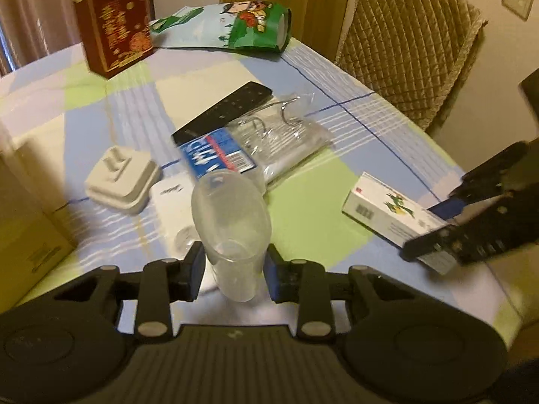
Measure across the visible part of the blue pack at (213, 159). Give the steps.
Real size: about 4.9 cm
Edges: (191, 169), (241, 147)
Size in pixels = sqrt((241 - 191)^2 + (169 - 147)^2) = 55 px
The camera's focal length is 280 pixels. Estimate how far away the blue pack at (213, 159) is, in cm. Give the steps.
Depth = focal length * real size / size in pixels = 280 * 4.9 / 55 = 24.9 cm
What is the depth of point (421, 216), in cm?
21.1
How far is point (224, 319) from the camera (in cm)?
19.6
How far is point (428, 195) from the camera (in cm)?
27.0
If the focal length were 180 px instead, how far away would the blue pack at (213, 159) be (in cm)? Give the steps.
Depth = focal length * real size / size in pixels = 180 * 4.9 / 55 = 16.0 cm
